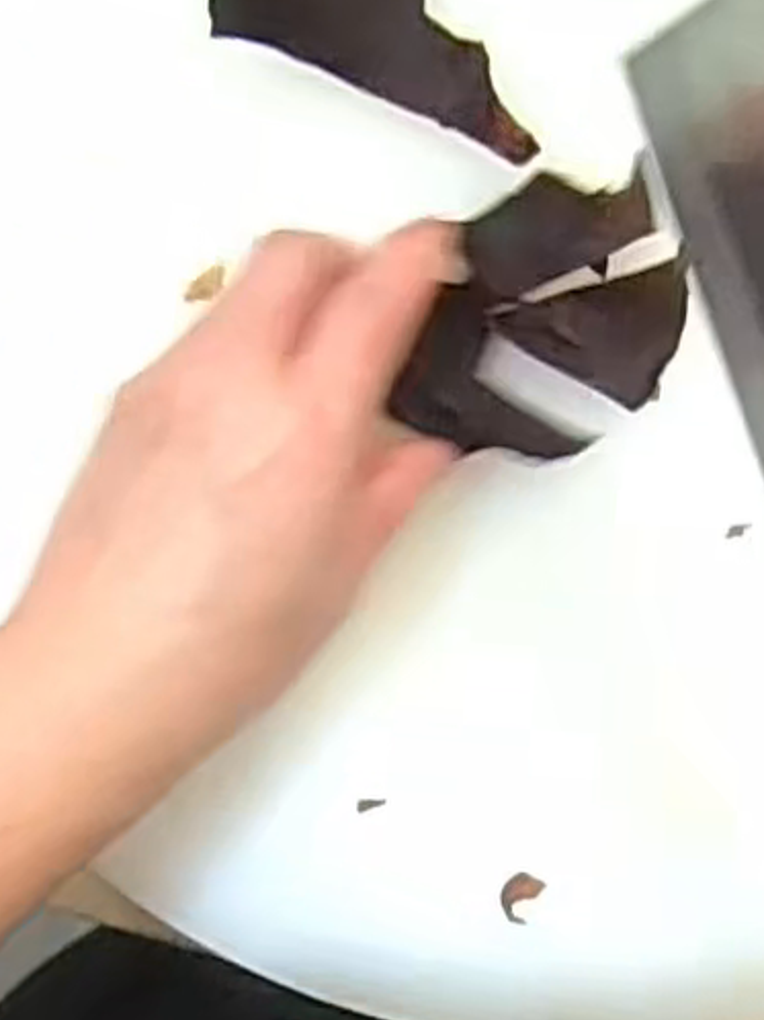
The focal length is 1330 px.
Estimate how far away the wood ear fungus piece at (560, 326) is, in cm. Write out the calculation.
Endpoints: (422, 324), (685, 324)
Actual size ~ 6.9 cm
Size in the image = 685 - 422 = 263 px
Distance from the camera = focal length * actual size / size in the image = 1330 * 6.9 / 263 = 34.9 cm
